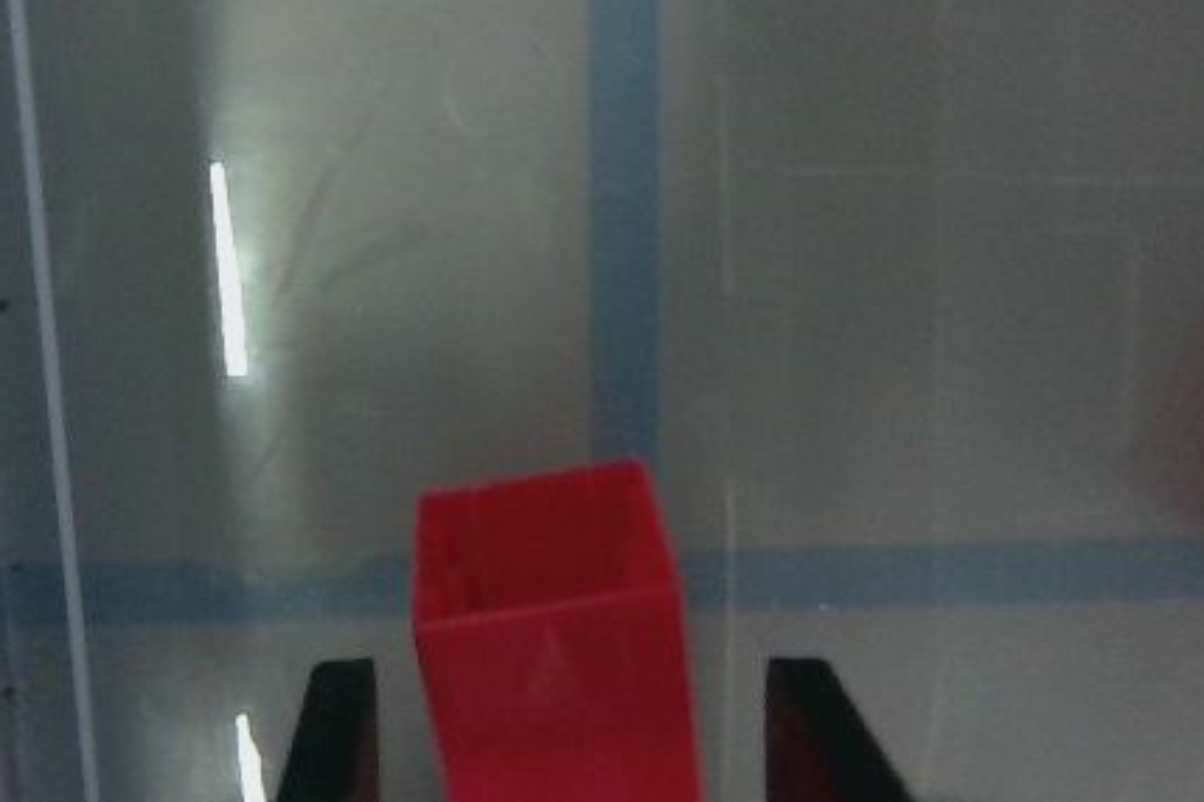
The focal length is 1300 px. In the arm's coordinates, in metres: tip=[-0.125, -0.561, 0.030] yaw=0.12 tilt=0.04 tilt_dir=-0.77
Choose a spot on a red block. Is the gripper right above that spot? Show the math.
Red block: pixel (548, 699)
Spot straight below the gripper: (568, 732)
Gap right in the image ~ -0.003 m
Gap up in the image ~ 0.007 m
Image right, in the arm's axes = (cos(yaw), sin(yaw)) = (cos(0.12), sin(0.12)) = (0.993, 0.120)
Image up, in the arm's axes = (-sin(yaw), cos(yaw)) = (-0.120, 0.993)
Move = gap right * image right + gap up * image up = -0.003 * (0.993, 0.120) + 0.007 * (-0.120, 0.993) = (-0.004, 0.007) m
Goal = tip + move = (-0.125, -0.561) + (-0.004, 0.007) = (-0.129, -0.554) m
Length of the move = sqrt((-0.004)**2 + 0.007**2) = 0.008 m
Lined up (within 0.02 m)? 0.008 < 0.02, so yes
